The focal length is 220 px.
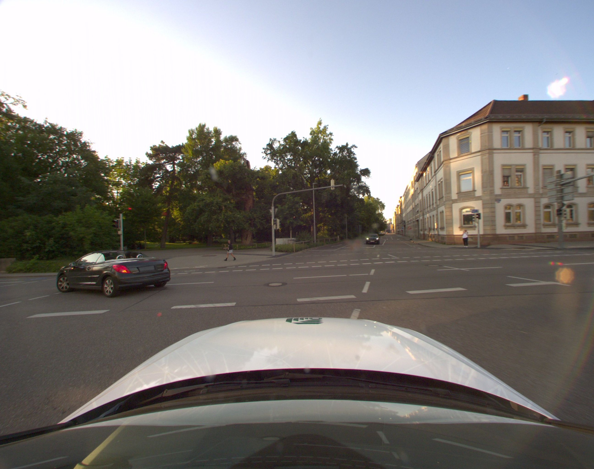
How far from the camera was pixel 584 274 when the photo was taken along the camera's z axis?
741cm

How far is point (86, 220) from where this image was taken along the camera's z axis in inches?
651

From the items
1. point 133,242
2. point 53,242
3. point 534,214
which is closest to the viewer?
point 53,242

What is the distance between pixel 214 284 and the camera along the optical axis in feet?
26.8

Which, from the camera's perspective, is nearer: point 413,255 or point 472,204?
point 413,255

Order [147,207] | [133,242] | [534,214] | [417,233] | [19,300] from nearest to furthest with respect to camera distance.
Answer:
[19,300] → [534,214] → [147,207] → [133,242] → [417,233]

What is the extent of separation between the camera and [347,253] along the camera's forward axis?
18462mm

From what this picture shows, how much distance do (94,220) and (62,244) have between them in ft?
8.32

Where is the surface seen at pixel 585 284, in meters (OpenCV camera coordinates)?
(7.75, 1.37, 6.06)

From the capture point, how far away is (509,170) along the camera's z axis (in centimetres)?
2182

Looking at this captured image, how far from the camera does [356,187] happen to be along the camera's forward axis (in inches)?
1426

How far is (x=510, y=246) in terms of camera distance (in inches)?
787

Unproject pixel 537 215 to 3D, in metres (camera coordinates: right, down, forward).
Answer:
(23.23, -1.73, 21.83)

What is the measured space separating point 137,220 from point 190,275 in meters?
27.4

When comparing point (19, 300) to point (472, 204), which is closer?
point (19, 300)

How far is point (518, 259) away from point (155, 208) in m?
38.8

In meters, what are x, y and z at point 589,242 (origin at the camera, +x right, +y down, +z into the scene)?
(26.55, 0.85, 20.45)

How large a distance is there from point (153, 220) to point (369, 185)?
33.0m

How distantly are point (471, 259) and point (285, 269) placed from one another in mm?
10257

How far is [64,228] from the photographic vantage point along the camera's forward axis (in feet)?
50.6

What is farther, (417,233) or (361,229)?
(361,229)

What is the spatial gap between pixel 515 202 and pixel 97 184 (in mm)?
52618

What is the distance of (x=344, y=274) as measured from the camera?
9037mm
